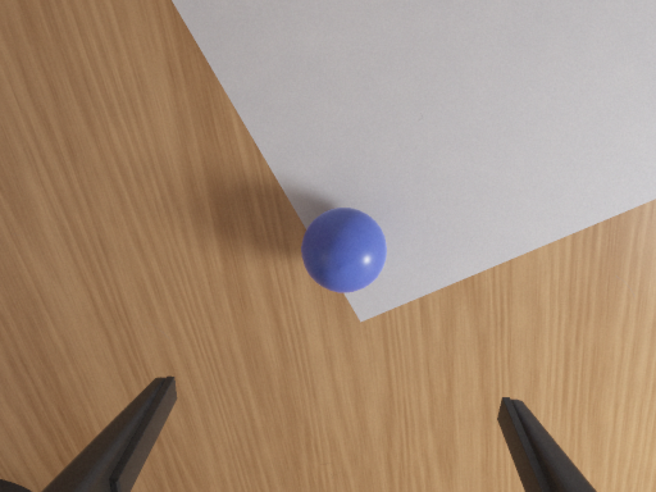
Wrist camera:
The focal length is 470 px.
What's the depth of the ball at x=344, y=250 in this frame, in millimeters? ~199 mm
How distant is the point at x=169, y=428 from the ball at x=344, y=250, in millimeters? ~186 mm
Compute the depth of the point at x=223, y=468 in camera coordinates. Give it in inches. ~12.2 in
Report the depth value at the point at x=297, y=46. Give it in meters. ~0.204 m
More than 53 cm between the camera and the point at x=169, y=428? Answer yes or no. No
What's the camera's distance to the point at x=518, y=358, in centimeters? ~26.0 cm
